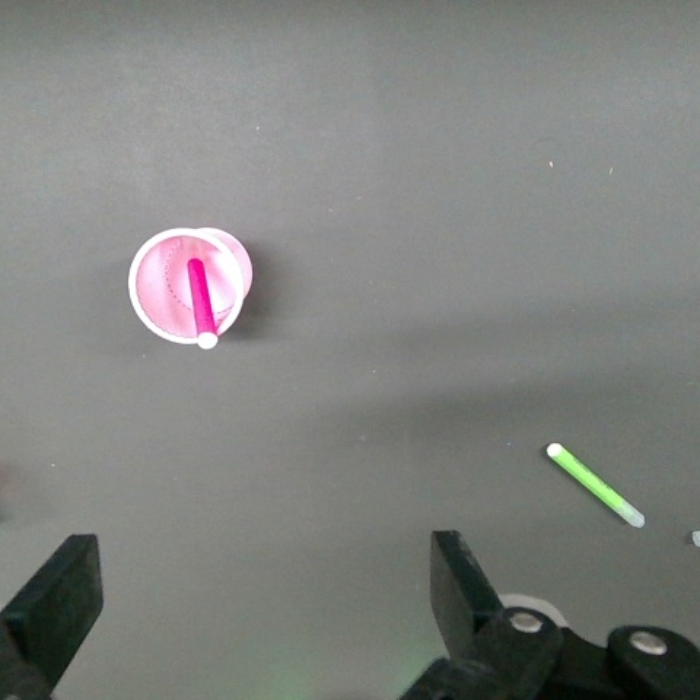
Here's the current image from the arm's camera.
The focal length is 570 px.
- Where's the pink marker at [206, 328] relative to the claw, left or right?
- left
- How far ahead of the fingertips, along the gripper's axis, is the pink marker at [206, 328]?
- 27.5 cm
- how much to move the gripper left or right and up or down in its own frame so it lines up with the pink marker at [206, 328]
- 6.4 cm to the left, 5.9 cm up
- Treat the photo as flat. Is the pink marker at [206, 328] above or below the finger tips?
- above
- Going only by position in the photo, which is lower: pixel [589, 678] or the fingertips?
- pixel [589, 678]
